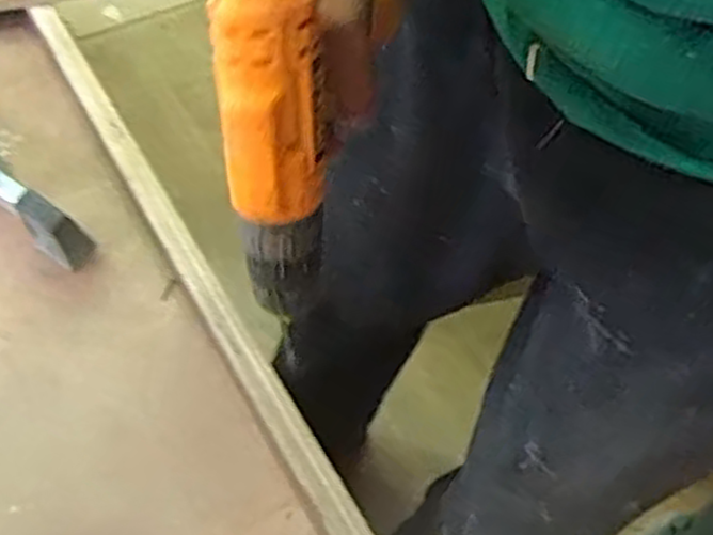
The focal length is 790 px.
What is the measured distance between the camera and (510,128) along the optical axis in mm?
528

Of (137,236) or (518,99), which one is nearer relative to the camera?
(518,99)

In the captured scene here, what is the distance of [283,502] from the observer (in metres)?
0.753

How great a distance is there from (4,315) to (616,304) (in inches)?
26.25

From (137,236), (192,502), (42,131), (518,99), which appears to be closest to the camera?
(518,99)

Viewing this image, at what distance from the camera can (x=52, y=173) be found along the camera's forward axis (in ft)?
3.406

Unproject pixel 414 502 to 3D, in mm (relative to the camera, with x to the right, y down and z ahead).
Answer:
(84, 355, 1195)

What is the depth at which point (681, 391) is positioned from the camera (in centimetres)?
50.5

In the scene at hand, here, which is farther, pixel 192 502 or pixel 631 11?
pixel 192 502

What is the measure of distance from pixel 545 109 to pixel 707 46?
120 mm

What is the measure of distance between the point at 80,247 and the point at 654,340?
25.05 inches

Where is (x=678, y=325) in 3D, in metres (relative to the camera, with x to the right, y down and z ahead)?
(0.180, 0.036, 0.495)

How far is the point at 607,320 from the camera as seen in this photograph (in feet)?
1.734

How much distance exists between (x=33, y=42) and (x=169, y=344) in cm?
58.4

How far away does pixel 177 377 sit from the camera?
0.834 metres

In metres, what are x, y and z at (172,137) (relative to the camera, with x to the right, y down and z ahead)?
(-0.400, -0.279, 1.684)

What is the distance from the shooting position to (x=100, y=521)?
73.2 centimetres

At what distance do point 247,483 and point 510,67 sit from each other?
463mm

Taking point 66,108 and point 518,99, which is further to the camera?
point 66,108

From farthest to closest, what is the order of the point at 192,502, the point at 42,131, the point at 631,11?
the point at 42,131 → the point at 192,502 → the point at 631,11

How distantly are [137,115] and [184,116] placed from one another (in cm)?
10.2

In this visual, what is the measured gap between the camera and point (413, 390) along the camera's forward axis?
124.8 centimetres

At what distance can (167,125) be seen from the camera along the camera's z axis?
1704mm
